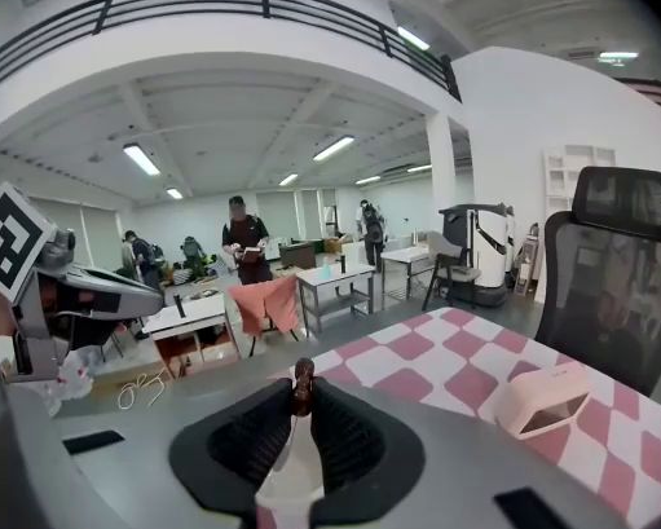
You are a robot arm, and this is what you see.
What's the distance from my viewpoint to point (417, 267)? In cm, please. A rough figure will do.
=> 251 centimeters.
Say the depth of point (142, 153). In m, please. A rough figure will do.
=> 1.72 meters.
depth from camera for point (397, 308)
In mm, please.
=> 2191 millimeters.
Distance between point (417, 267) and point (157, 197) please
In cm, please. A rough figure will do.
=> 694 centimeters.
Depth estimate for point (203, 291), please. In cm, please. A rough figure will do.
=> 279 centimeters.
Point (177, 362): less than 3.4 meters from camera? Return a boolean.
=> True
